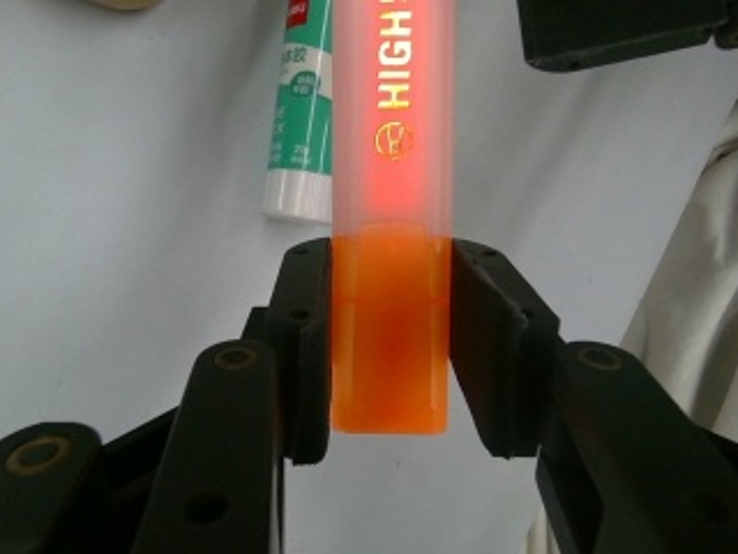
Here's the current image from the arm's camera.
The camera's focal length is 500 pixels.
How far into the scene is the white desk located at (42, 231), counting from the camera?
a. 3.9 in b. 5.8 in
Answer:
b
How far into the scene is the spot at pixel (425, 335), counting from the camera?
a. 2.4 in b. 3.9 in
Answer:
b
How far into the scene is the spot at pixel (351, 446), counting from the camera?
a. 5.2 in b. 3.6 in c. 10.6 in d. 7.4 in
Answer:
d
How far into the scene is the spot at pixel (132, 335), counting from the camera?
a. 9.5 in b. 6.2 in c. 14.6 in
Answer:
b
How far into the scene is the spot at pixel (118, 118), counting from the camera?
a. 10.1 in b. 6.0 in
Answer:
b
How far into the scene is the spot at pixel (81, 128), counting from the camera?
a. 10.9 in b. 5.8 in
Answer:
b
